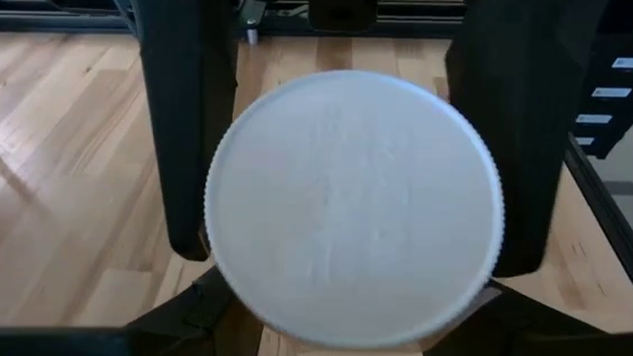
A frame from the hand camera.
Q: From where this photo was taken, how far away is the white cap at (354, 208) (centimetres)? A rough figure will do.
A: Depth: 6 cm.
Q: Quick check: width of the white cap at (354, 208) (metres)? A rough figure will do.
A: I'd put it at 0.05 m.
